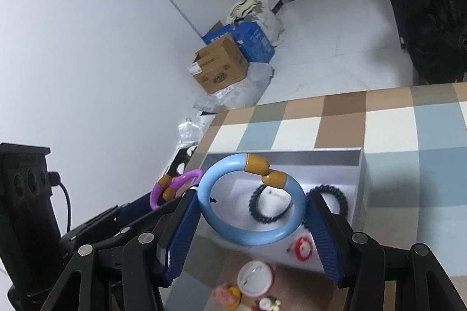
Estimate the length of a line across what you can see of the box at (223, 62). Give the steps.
True size: about 29.4 cm
Opposite edges: (196, 81), (240, 52)
Size in the image = sqrt((240 - 196)^2 + (81 - 52)^2) = 53 px
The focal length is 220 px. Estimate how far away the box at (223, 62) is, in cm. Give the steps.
Distance = focal length * true size / size in the image = 220 * 29.4 / 53 = 122.0 cm
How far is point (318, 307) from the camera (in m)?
0.14
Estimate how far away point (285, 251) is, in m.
0.20
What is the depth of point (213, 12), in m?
1.41
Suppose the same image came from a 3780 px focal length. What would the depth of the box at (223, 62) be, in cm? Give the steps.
Distance = focal length * true size / size in the image = 3780 * 29.4 / 53 = 2096.8 cm
